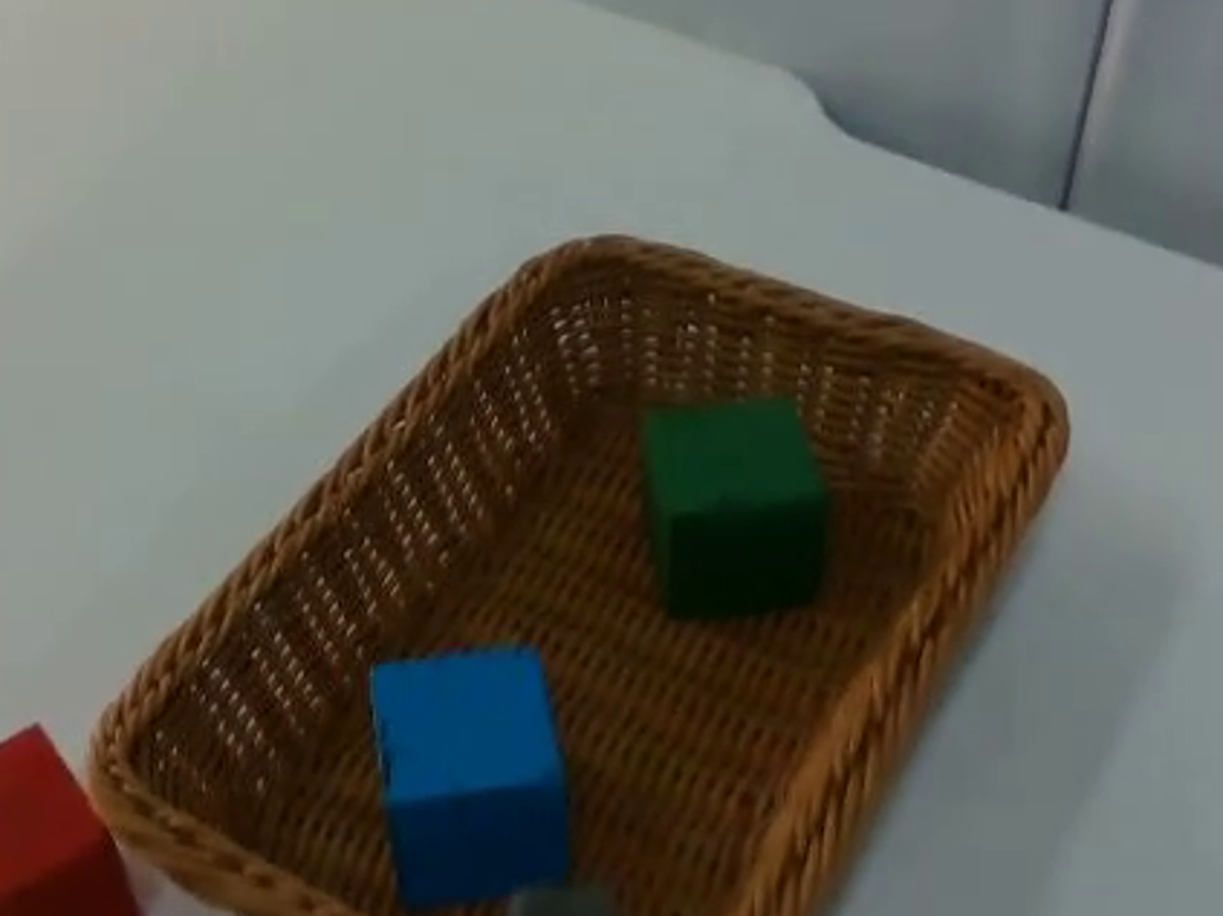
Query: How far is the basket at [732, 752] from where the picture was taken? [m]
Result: That's 0.534 m.
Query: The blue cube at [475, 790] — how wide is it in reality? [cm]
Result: About 4.6 cm.
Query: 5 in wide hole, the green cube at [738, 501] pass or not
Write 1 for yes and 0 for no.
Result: 1
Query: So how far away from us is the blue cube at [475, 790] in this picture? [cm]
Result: It's about 46.7 cm away.
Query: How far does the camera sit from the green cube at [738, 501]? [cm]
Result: Approximately 53.6 cm.
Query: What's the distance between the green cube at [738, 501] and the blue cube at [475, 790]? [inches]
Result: About 5.2 in.
